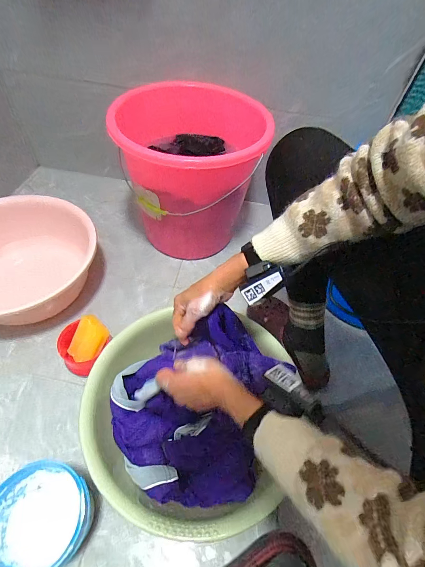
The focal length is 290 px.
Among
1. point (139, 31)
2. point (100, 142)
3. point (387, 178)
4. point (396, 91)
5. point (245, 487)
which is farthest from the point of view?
point (100, 142)

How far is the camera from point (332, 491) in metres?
0.22

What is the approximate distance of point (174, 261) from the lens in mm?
823

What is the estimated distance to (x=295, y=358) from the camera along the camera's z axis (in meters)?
0.59

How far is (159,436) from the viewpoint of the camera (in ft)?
1.64

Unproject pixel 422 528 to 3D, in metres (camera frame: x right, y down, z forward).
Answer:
(0.123, 0.145, 0.171)

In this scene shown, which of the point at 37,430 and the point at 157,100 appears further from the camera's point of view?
the point at 157,100

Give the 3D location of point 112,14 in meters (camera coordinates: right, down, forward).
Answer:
(-0.183, -0.486, 0.549)

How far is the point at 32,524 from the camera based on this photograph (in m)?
0.42

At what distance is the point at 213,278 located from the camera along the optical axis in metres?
0.42

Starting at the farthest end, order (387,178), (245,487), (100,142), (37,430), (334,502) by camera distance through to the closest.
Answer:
(100,142) → (37,430) → (245,487) → (387,178) → (334,502)

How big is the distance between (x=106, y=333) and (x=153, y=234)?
0.998ft

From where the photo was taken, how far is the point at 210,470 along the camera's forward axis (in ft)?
1.48

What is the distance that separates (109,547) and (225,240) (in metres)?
0.71

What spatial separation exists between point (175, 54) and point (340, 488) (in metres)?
0.94

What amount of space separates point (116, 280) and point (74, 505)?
0.48 meters

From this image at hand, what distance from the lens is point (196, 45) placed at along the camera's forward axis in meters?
0.79

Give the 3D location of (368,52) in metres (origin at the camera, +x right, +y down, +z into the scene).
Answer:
(0.371, -0.550, 0.742)

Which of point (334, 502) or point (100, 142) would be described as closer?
point (334, 502)

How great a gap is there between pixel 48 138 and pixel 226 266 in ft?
2.80

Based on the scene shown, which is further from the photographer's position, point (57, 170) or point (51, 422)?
point (57, 170)

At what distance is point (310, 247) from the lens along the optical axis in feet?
1.21

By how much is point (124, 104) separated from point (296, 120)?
1.508ft
